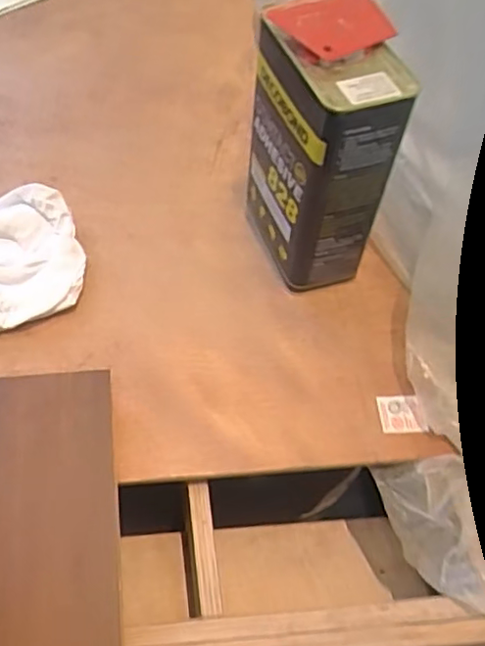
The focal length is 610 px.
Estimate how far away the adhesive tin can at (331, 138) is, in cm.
63.6
